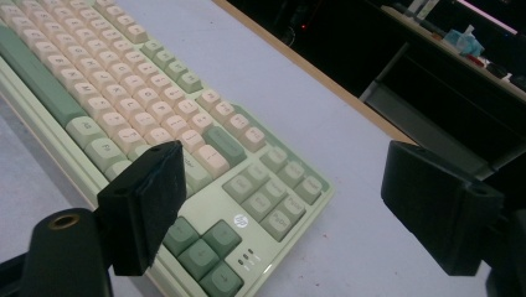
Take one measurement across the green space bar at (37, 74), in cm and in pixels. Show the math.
Actual size ≈ 1.8 cm
Endpoints: (26, 84), (45, 68)
Size in pixels = sqrt((45 - 26)^2 + (84 - 68)^2) = 25 px
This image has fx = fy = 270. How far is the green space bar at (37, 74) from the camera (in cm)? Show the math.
Distance from the camera = focal length * actual size / size in pixels = 270 * 1.8 / 25 = 19.4 cm
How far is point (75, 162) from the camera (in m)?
0.17
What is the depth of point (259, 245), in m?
0.18
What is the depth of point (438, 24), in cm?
113.9
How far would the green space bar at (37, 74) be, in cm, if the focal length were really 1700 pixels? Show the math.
Distance from the camera = focal length * actual size / size in pixels = 1700 * 1.8 / 25 = 122.4 cm
